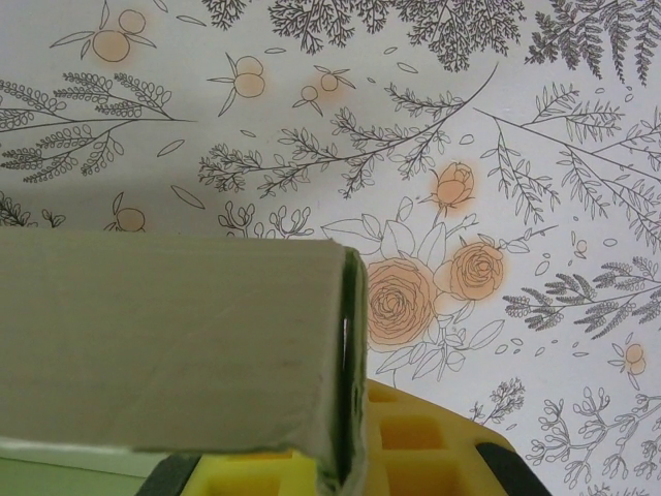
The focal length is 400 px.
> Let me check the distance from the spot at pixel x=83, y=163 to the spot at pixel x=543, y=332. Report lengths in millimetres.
Looks like 207 millimetres.
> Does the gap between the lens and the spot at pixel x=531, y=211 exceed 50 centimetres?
Nope
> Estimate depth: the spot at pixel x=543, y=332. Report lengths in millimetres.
About 191 millimetres.
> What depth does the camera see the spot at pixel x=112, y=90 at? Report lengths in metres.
0.140 metres or so.
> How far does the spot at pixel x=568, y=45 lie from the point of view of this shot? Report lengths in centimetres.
Close to 17.8 centimetres.
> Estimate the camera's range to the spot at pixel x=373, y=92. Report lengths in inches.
Somewhere near 6.3 inches.
